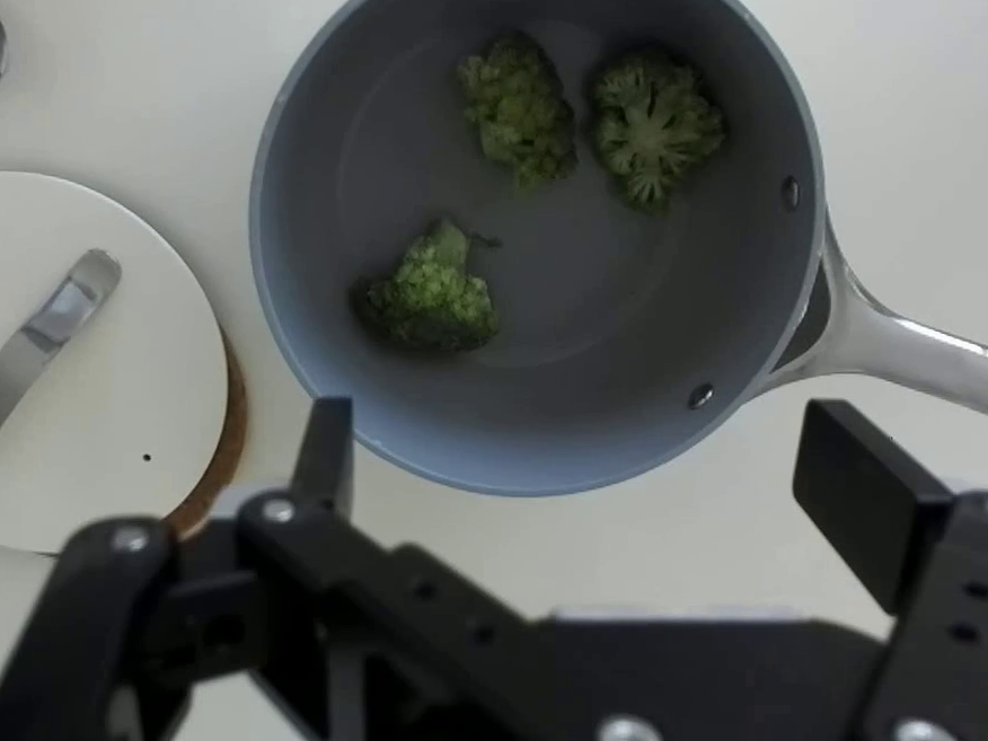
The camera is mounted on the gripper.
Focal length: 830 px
As a shutter curtain closes across the frame starting from the right, which is hidden last, the longer floret located at 520,111 or the white lid? Format: JSON
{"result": "the white lid"}
Reading the image from left to right, which do you come to first, the white lid or the longer floret located at 520,111? Format: JSON
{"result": "the white lid"}
Would nudging the camera rightward bring the cut-faced floret located at 655,126 closer to the middle of the view? Format: JSON
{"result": "yes"}
Which of the white lid or the cut-faced floret located at 655,126 leaves more empty space between itself and the top of the image? Format: JSON
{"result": "the white lid"}
